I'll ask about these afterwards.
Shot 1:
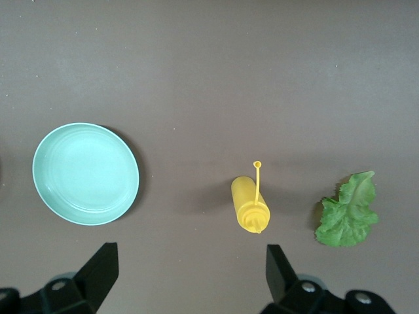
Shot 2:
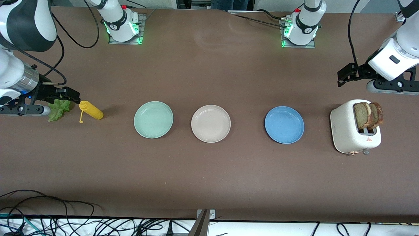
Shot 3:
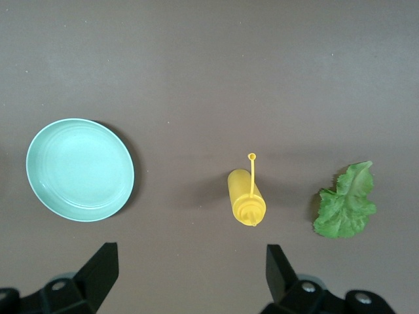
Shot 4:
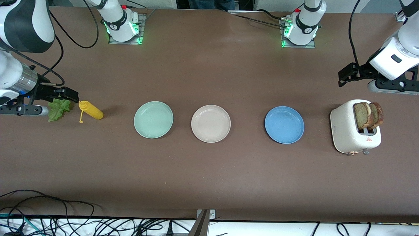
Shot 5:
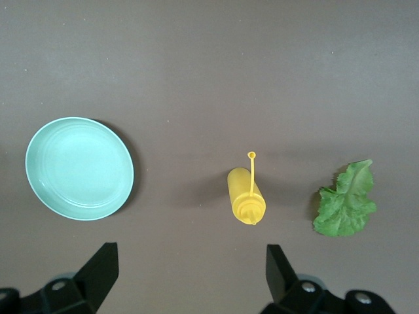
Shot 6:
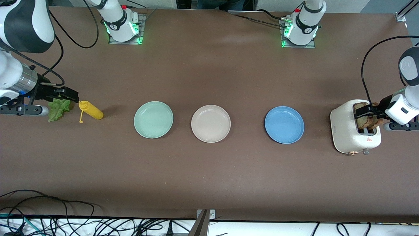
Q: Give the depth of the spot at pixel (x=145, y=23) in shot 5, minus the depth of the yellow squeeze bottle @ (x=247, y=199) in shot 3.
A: 3.1 inches
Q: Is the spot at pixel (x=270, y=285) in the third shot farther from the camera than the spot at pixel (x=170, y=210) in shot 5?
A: no
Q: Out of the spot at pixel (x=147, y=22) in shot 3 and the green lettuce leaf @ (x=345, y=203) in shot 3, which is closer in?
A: the spot at pixel (x=147, y=22) in shot 3
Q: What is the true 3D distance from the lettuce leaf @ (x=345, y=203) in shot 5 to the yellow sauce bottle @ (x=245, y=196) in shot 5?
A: 10.4 inches
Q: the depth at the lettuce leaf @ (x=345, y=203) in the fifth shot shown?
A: 19.6 inches
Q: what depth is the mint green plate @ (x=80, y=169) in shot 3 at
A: 19.1 inches
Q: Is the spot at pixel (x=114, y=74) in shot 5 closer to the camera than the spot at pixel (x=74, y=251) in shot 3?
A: yes
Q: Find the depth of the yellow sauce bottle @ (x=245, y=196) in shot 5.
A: 13.9 inches
